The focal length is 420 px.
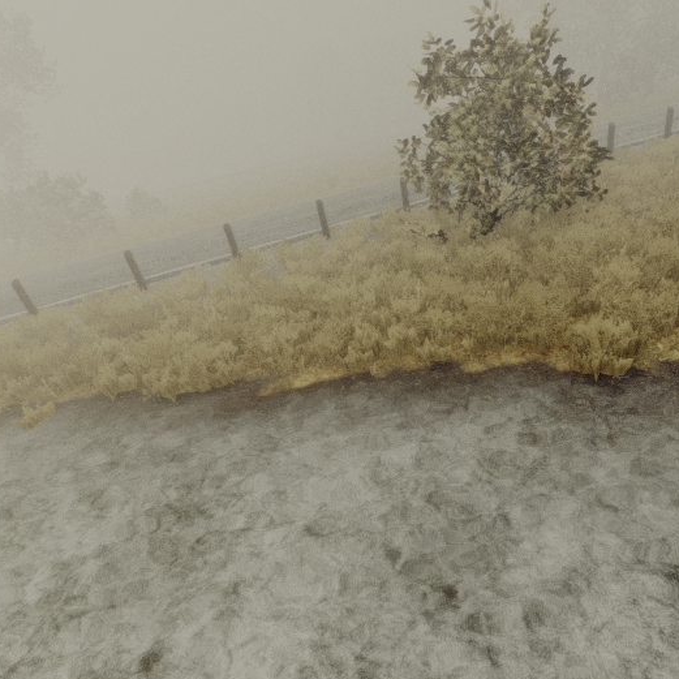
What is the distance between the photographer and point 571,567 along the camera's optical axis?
2.74m

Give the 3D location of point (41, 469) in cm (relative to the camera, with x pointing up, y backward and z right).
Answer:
(-164, -529, -370)

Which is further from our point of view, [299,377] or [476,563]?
[299,377]

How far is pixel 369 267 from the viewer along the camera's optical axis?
355 inches

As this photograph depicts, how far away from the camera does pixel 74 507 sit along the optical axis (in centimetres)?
454

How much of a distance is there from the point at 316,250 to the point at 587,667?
8.96m

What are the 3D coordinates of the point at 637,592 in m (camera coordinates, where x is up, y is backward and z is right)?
(-1.64, -2.51, 1.94)

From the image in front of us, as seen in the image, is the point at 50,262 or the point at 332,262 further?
the point at 50,262

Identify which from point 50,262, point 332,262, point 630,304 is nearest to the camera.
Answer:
point 630,304

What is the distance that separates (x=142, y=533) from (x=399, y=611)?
2.57 m

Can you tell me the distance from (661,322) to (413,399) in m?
3.07

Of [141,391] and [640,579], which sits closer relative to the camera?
[640,579]

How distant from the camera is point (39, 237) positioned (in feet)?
76.2

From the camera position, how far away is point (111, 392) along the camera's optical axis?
21.2ft

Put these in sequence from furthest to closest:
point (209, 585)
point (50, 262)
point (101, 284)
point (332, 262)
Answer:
point (50, 262)
point (101, 284)
point (332, 262)
point (209, 585)

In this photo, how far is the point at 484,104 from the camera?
7.23 meters

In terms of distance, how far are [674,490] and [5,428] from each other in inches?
329

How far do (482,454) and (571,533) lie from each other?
1009 millimetres

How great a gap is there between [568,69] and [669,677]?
774 cm

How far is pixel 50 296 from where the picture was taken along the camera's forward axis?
40.2 ft

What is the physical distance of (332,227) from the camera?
12879 millimetres

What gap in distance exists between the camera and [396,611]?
2.78m

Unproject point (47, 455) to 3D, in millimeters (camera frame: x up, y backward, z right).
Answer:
(-1527, -5547, -3789)
